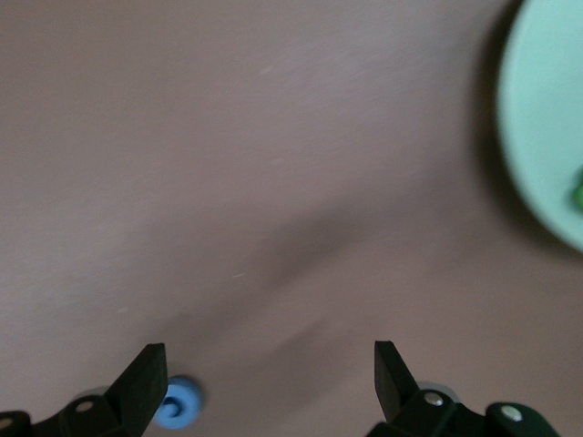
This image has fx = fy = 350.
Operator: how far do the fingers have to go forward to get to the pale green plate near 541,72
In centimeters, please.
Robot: 5.5 centimeters
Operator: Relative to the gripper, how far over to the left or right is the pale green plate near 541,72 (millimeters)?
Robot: right: 156 millimeters
